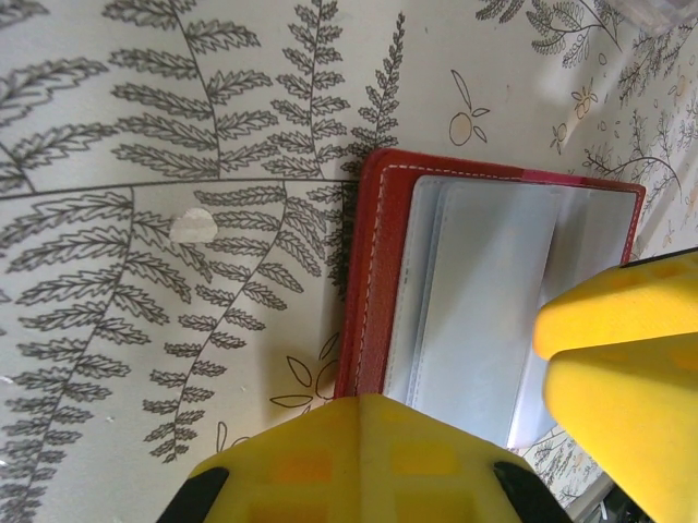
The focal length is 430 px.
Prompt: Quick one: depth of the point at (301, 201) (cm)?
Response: 8.0 cm.

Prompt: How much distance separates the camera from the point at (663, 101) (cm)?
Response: 18.6 cm.

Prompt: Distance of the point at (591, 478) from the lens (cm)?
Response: 27.5 cm.

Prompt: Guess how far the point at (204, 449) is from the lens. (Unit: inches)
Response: 3.2 in.

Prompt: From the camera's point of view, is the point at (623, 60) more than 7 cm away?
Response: Yes.

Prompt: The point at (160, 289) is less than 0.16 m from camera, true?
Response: Yes.

